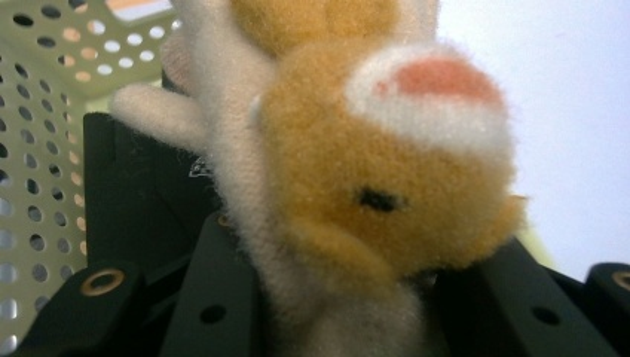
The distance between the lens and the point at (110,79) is 22.0 centimetres.
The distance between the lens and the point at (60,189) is 18.2 centimetres.
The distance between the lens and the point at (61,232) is 17.3 centimetres.
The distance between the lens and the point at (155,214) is 17.0 centimetres.
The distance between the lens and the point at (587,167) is 21.5 centimetres.
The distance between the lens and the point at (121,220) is 17.0 centimetres.
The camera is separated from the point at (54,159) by 18.4 centimetres.
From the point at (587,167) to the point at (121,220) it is 29.2 centimetres.
